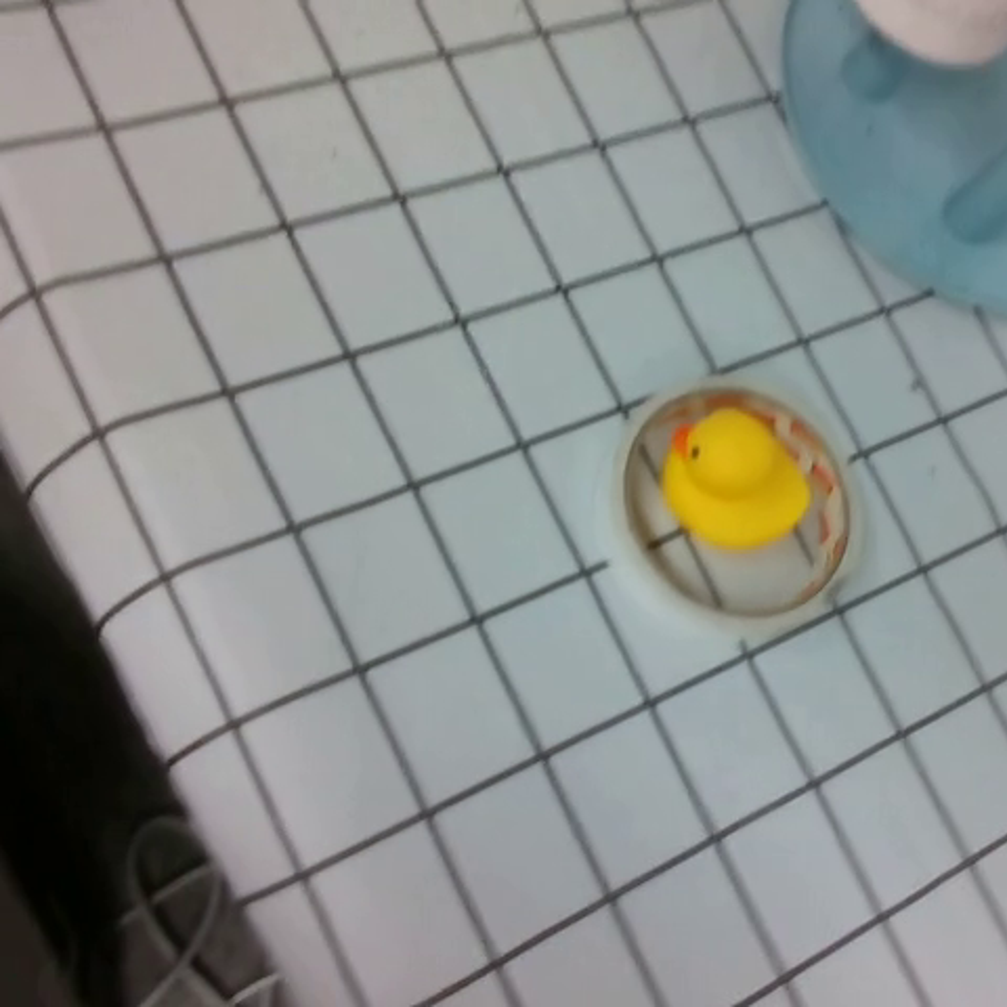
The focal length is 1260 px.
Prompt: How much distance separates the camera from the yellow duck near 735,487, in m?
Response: 0.409

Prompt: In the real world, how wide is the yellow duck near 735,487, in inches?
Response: 1.7

